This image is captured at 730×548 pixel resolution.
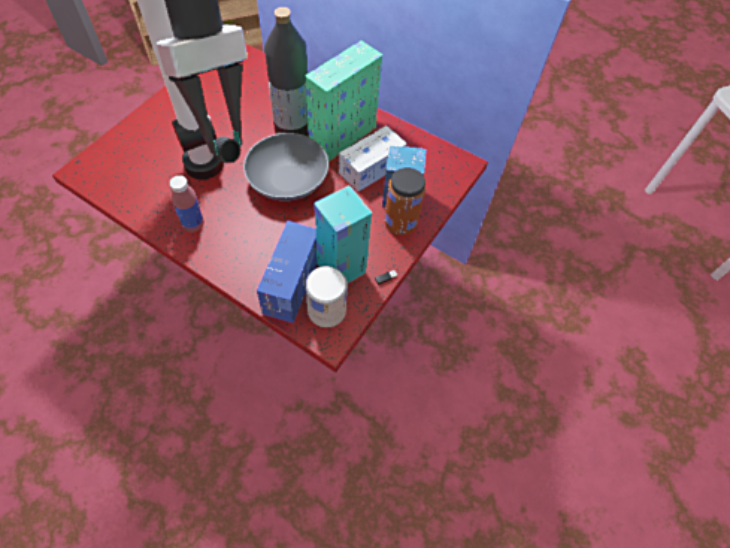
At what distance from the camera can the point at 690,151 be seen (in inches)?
87.30

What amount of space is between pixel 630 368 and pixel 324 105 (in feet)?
4.130

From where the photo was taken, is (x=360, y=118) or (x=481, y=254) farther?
(x=481, y=254)

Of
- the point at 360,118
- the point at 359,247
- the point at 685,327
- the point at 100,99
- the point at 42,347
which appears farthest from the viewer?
the point at 100,99

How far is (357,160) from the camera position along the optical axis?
1183mm

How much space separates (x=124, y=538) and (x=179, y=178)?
0.993m

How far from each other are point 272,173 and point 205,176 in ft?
0.492

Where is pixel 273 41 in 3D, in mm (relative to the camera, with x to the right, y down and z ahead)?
(-182, -464, 1077)

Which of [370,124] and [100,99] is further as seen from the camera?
[100,99]

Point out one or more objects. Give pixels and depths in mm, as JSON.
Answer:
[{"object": "box", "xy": [342, 233], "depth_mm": 940}, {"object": "can", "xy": [326, 296], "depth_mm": 967}, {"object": "bottle", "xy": [185, 205], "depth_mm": 1073}, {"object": "jar", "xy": [405, 200], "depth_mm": 1065}]

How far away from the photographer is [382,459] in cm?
157.0

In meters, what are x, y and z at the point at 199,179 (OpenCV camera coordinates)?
(-0.376, -0.213, 1.223)

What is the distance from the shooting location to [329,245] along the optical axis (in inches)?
39.23

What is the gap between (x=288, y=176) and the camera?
4.047 ft

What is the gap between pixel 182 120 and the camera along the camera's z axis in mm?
1094

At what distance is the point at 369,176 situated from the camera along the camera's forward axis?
3.977ft

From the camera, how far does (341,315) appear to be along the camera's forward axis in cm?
103.8

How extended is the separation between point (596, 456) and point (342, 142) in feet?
3.695
